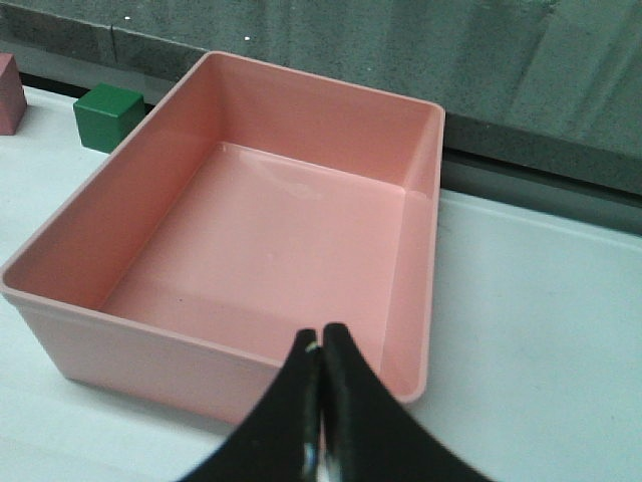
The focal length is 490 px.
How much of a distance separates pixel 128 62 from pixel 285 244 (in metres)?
0.268

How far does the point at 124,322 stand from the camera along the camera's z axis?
263 mm

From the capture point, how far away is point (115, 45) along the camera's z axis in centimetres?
52.0

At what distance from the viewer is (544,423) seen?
14.48 inches

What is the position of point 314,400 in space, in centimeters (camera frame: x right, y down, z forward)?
(-0.1, 2.8, 8.3)

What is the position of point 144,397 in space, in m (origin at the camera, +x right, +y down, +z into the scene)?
(-0.114, 0.111, 0.329)

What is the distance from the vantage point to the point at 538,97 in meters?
0.541

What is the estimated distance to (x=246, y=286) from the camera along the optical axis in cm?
41.2

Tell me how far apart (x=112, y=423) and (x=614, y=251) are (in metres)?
0.498

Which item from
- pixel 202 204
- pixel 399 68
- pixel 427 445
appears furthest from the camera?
pixel 399 68

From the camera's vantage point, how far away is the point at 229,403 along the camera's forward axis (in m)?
0.303

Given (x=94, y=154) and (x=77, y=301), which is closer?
(x=77, y=301)

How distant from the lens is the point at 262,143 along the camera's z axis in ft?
1.783

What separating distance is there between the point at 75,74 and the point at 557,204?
21.85 inches

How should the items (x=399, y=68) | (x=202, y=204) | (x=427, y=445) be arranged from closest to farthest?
(x=427, y=445)
(x=202, y=204)
(x=399, y=68)

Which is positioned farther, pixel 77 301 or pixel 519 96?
pixel 519 96

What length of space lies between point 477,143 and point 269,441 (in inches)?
18.95

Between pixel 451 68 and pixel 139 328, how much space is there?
0.457 meters

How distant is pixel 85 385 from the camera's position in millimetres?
335

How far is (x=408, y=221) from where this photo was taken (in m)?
0.467

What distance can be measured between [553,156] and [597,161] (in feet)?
0.134

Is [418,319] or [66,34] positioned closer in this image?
[418,319]

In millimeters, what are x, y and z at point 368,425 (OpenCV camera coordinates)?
(8, 29, 74)
